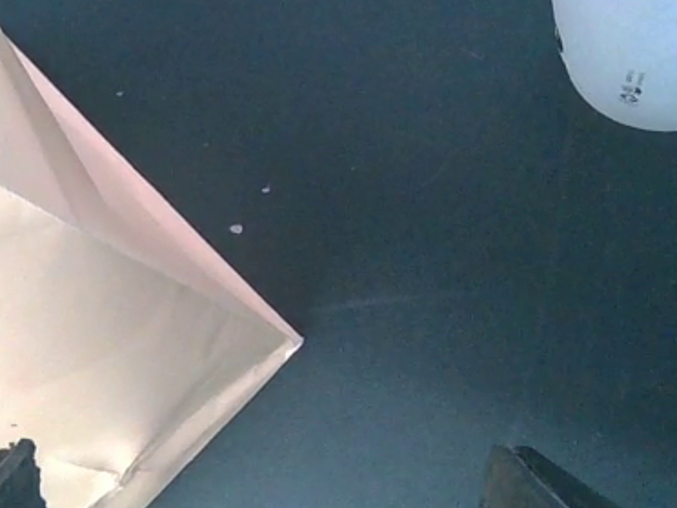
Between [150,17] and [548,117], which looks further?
[150,17]

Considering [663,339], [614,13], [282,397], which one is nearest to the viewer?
[614,13]

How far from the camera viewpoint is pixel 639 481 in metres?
0.21

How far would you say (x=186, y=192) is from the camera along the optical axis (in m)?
0.26

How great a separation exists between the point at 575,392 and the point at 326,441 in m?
0.08

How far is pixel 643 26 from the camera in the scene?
0.17 m

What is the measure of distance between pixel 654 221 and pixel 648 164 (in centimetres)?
1.8

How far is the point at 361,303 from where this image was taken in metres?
0.24

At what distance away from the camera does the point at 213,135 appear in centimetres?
26.6

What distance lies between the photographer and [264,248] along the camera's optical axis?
9.88 inches

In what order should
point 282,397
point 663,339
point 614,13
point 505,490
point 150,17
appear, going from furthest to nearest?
point 150,17 → point 282,397 → point 663,339 → point 614,13 → point 505,490

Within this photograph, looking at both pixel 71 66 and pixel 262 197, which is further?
pixel 71 66

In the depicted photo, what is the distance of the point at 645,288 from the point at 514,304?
1.44 inches

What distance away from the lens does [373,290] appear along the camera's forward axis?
0.24 metres

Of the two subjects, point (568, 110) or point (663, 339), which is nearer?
point (663, 339)

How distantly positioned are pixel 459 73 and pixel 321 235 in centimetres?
7.3

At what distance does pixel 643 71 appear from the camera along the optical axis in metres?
0.19

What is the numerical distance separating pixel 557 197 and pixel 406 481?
0.10m

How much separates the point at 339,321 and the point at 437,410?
0.04 metres

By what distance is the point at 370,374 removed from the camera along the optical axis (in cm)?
23.3

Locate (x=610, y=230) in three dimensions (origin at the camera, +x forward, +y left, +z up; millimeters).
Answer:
(227, -81, 7)

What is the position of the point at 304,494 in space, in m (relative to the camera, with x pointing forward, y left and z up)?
(0.229, 0.011, -0.077)

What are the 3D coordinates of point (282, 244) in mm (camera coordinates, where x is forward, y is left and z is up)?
(250, 20, 3)
